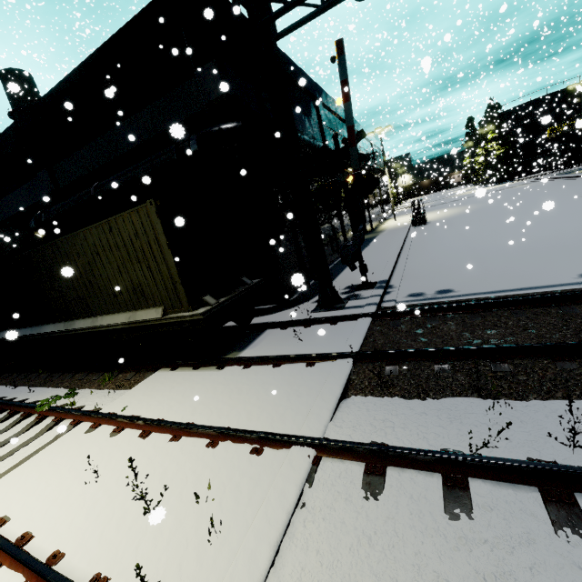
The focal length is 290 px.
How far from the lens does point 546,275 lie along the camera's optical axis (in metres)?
7.98

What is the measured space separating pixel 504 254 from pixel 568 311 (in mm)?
6147

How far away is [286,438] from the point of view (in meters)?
3.89

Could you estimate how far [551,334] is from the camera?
201 inches

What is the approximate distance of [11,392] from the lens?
967 centimetres

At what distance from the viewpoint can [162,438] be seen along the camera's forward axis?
15.9 feet

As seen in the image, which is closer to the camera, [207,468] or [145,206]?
[207,468]

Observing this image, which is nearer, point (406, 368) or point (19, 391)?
point (406, 368)

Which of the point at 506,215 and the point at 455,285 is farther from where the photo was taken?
the point at 506,215

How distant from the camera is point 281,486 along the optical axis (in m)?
3.33

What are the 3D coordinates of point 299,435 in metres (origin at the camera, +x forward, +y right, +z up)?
(4.05, 0.12, -2.01)

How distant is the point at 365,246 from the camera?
65.9 feet

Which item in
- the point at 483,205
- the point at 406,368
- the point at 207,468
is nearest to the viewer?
the point at 207,468

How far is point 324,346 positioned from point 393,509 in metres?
3.88

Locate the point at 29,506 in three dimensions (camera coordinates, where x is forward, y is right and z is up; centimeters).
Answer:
(414, -372, -306)

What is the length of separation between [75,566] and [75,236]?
7.37m

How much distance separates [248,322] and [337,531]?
6726mm

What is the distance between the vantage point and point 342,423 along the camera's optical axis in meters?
4.19

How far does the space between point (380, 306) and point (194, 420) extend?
19.8ft

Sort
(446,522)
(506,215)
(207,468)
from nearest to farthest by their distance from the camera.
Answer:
(446,522)
(207,468)
(506,215)

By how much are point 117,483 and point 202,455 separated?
1.22 metres

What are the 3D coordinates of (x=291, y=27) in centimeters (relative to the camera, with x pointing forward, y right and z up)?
(773, 1, 699)

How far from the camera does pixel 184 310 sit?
7.06 m
